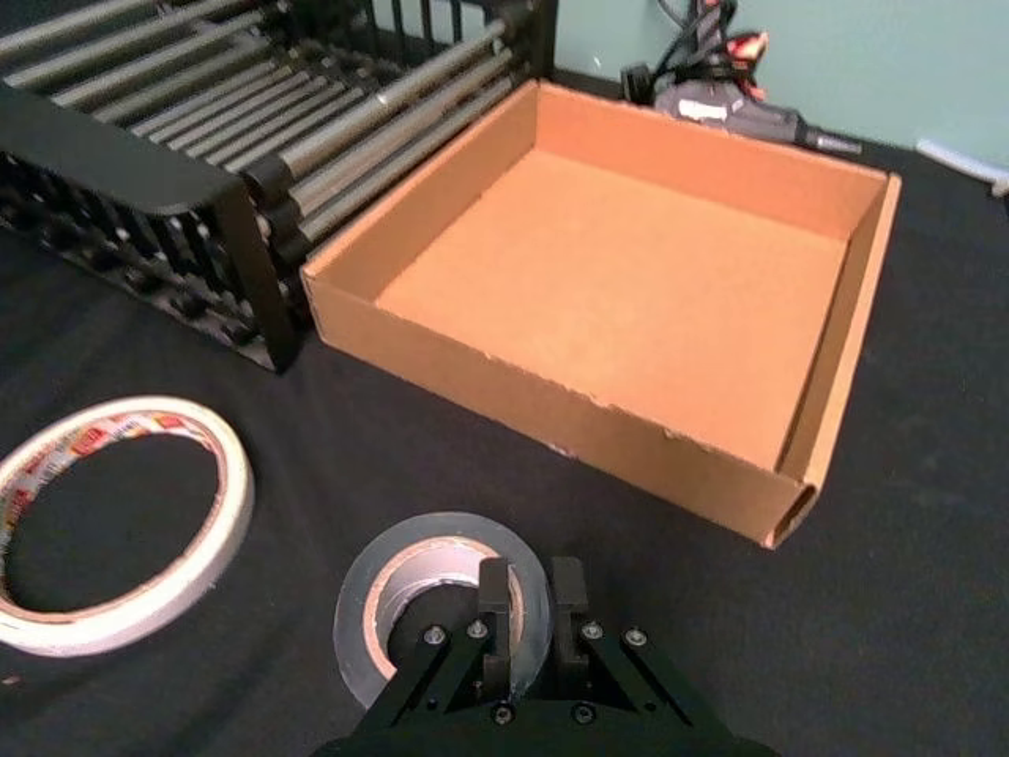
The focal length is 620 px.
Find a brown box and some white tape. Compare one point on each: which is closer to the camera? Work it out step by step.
Brown box: at (636, 284), depth ~ 29.9 cm
White tape: at (106, 626), depth ~ 18.2 cm
Compare the depths: 18.2 < 29.9
Answer: white tape
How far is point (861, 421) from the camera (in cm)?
24.9
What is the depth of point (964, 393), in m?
0.26
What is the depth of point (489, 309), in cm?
28.7
